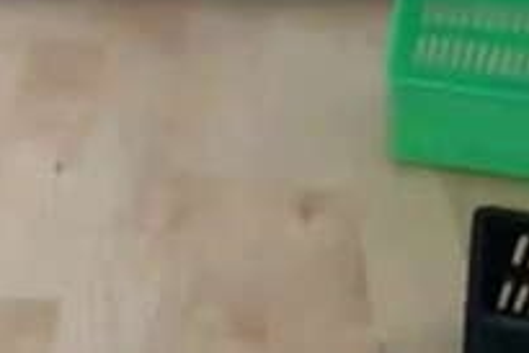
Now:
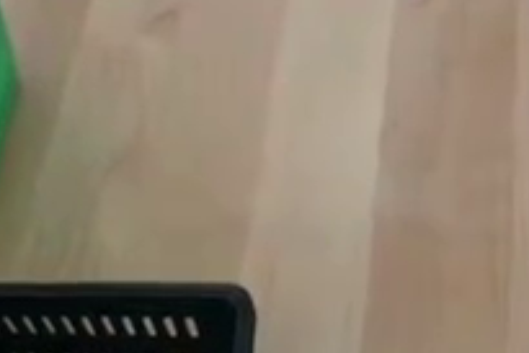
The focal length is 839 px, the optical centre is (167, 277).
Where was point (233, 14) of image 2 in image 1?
out of view
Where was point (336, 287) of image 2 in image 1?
out of view
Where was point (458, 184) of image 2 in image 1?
out of view
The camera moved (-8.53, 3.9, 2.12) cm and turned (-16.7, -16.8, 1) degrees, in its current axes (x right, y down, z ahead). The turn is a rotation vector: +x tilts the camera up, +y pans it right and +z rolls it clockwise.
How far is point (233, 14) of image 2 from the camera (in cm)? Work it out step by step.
In image 1: out of view, so can't triangulate
Estimated depth ~ 37.5 cm
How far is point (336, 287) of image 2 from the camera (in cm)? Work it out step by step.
In image 1: out of view, so can't triangulate
Estimated depth ~ 30.4 cm
